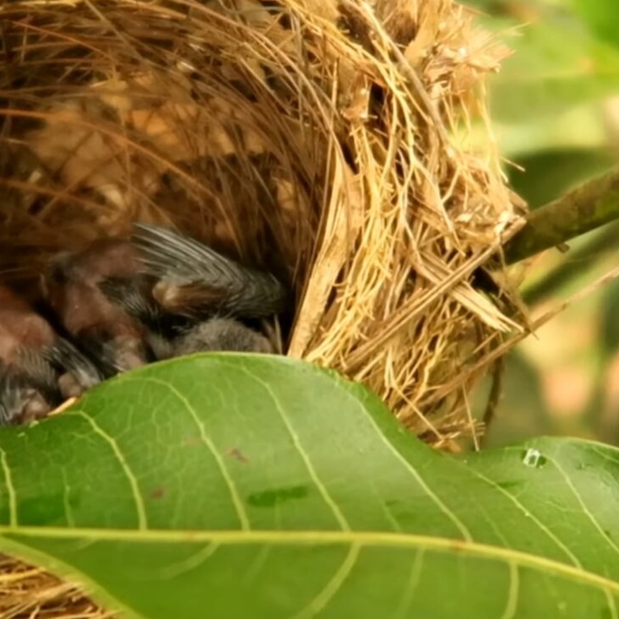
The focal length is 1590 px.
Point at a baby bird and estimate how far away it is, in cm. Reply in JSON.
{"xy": [159, 299], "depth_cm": 24.4}
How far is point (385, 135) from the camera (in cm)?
21.1
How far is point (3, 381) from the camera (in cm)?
23.1
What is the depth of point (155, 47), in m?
0.238
